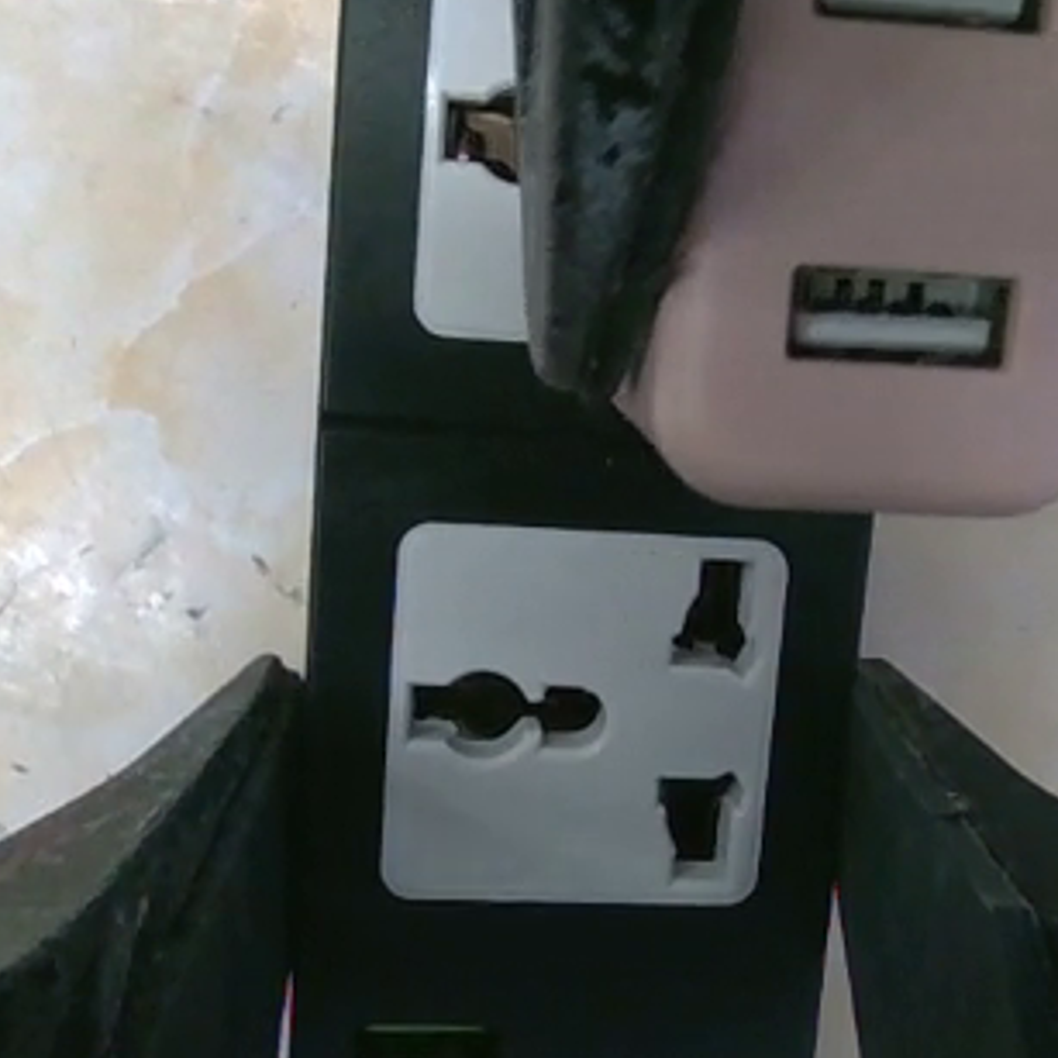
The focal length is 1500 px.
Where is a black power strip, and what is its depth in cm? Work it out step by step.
Pixel: (549, 1049)
Edge pixels: (319, 515), (866, 546)
Apparent size = sqrt((866 - 319)**2 + (546 - 515)**2) = 548 px
Physical size ~ 4.8 cm
Distance from the camera = focal length * physical size / apparent size = 1500 * 4.8 / 548 = 13.1 cm
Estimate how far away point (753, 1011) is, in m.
0.137
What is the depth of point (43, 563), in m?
0.153
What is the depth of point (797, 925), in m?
0.136
